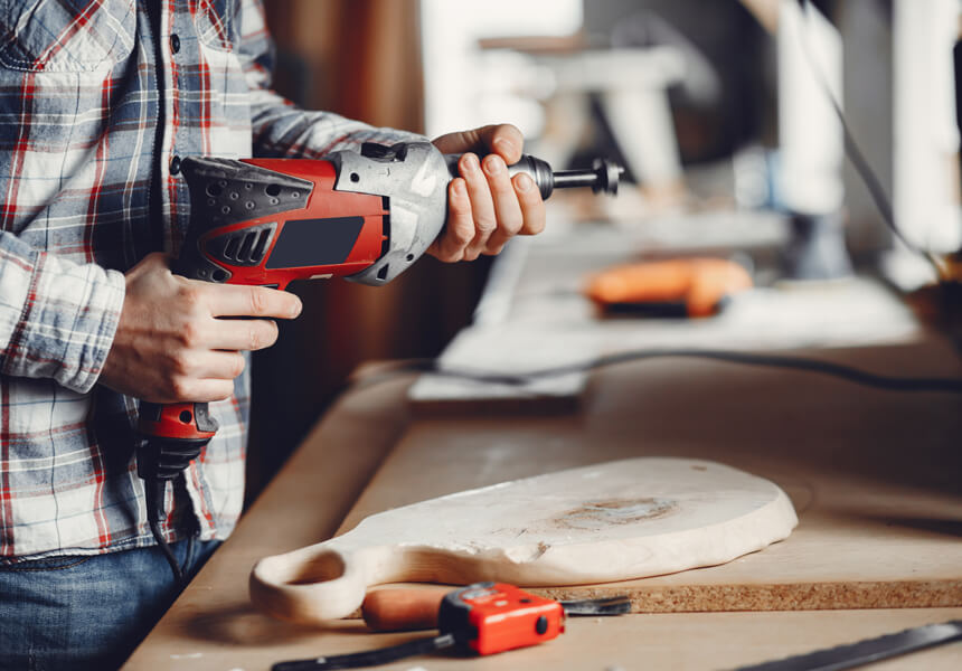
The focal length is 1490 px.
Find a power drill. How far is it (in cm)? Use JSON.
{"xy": [308, 243], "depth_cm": 102.6}
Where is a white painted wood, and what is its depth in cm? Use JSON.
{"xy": [537, 534], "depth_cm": 97.5}
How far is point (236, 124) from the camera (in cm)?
117.7
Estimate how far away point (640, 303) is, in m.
1.922
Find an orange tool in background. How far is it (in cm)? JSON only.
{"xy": [668, 286], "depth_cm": 192.2}
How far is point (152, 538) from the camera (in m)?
1.134
